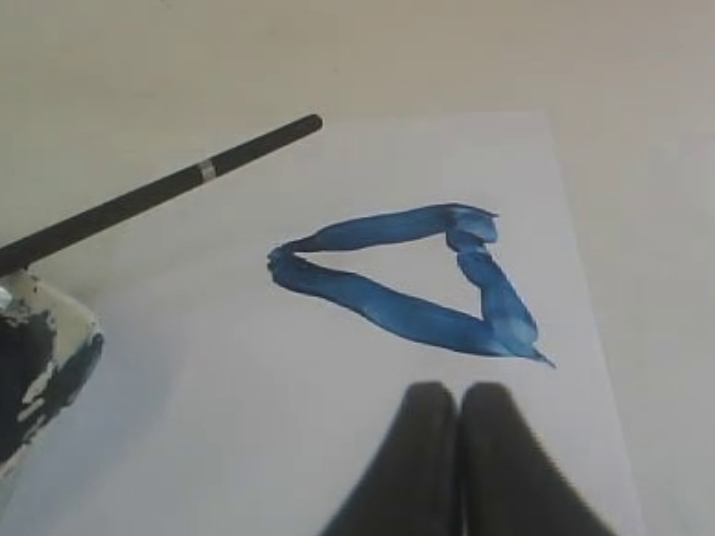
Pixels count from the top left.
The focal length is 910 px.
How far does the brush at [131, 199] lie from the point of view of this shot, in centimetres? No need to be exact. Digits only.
40
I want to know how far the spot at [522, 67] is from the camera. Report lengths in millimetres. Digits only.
530
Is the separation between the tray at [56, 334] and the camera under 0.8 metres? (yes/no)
Yes.
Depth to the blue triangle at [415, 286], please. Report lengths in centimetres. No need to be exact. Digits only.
39
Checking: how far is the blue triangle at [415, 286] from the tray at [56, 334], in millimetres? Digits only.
142
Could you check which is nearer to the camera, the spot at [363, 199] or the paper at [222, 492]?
paper at [222, 492]
